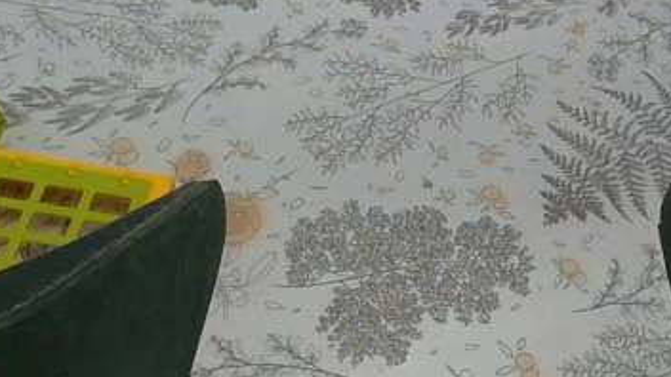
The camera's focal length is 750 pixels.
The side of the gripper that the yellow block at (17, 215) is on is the left.
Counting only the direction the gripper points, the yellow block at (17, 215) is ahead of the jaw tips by 0.097 meters.
